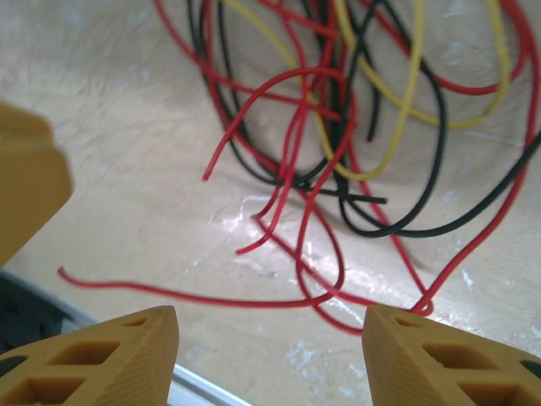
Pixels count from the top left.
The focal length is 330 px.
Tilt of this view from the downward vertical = 22°
